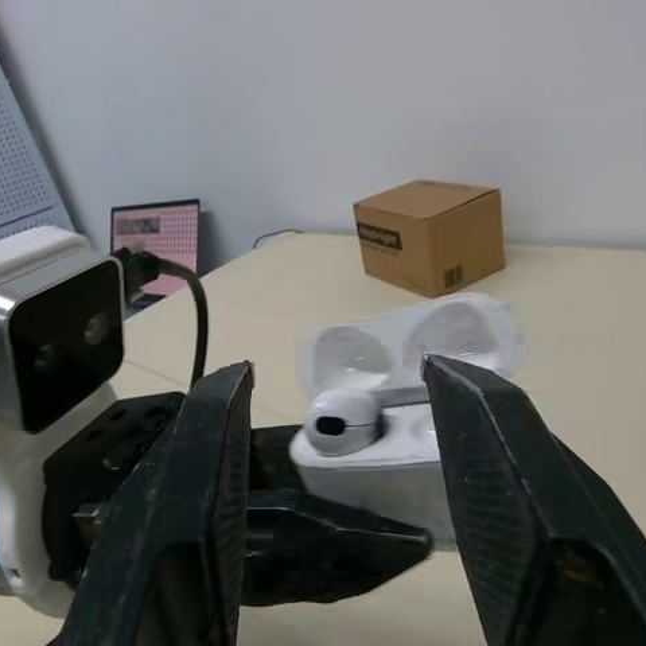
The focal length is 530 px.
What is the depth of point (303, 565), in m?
0.113
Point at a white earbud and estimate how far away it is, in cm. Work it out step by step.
Pixel: (343, 417)
Edges: (304, 422), (380, 422)
Size in pixels = 380 - 304 = 76 px
Actual size ~ 1.7 cm
Depth = focal length * actual size / size in pixels = 530 * 1.7 / 76 = 11.9 cm
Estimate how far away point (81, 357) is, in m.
0.156
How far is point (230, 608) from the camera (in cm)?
6.8
